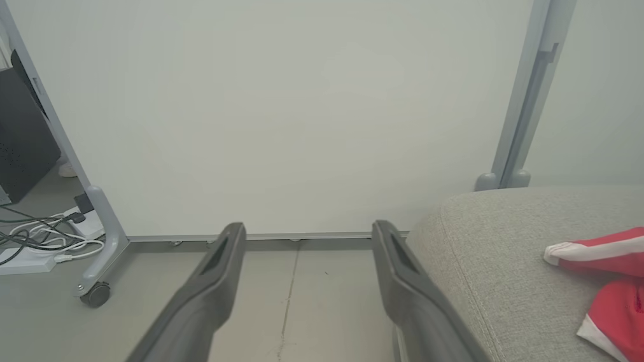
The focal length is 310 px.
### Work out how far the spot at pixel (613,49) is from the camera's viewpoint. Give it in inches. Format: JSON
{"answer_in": 22.1}

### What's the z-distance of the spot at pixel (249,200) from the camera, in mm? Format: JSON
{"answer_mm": 746}

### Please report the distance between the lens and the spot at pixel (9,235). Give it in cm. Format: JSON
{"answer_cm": 92.7}

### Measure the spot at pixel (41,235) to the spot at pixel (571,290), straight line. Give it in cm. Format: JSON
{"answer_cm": 126.1}

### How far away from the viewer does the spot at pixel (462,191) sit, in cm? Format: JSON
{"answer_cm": 73.1}

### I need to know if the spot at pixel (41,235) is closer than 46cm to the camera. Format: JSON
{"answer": false}

